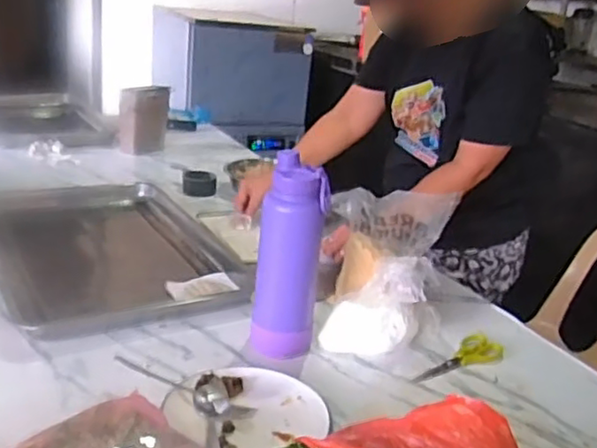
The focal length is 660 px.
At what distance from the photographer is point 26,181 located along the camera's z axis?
171.3cm

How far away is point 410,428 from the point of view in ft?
2.225

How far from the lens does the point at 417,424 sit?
68.3 cm

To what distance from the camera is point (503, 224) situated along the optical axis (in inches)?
53.11

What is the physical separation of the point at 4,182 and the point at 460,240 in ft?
3.791

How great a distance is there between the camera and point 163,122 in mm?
1996

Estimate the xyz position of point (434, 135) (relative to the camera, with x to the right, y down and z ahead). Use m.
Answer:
(0.276, -0.178, 1.324)

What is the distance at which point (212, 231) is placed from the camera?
140.8 centimetres

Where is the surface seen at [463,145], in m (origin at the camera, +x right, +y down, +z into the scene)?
(0.316, -0.150, 1.254)

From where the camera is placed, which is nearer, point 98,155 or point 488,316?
point 488,316

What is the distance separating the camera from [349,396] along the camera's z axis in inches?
36.06

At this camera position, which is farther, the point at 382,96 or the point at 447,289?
the point at 382,96

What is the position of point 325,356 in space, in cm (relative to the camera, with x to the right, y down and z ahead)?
(4.0, 20.0, 99.3)

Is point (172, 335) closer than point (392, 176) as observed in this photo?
Yes

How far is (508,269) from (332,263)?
399 millimetres

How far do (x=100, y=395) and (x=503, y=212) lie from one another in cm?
86.4

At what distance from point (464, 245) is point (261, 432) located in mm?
696

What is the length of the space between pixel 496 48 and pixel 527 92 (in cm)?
10.2

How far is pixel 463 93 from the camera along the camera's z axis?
1261mm

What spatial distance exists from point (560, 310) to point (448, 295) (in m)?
0.614

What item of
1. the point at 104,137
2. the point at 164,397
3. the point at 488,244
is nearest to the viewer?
the point at 164,397

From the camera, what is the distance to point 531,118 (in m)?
1.248

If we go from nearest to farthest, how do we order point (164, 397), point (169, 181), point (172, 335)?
1. point (164, 397)
2. point (172, 335)
3. point (169, 181)
